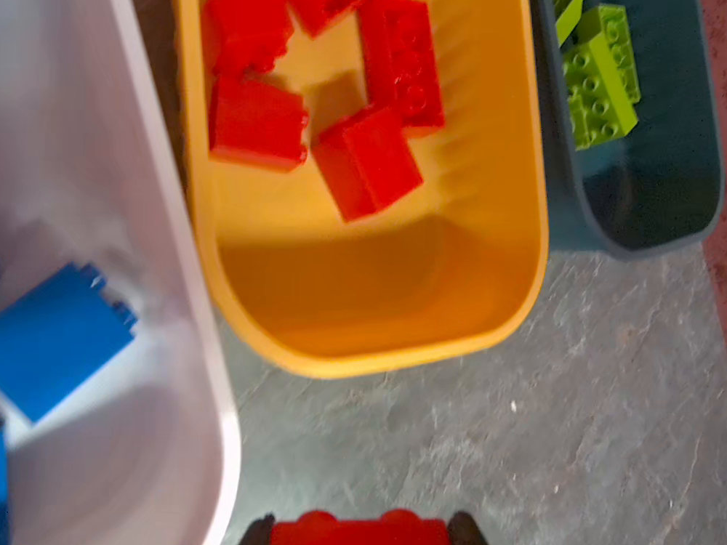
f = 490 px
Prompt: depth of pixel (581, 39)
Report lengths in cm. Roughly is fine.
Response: 35 centimeters, roughly.

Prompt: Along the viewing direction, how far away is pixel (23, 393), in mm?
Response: I'd say 151 millimeters.

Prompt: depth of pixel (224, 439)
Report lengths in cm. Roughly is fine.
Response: About 15 centimeters.

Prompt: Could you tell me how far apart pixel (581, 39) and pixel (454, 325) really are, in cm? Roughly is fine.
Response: Looks like 25 centimeters.

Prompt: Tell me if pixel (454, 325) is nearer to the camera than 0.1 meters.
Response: no

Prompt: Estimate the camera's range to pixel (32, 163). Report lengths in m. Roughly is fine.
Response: Approximately 0.18 meters.

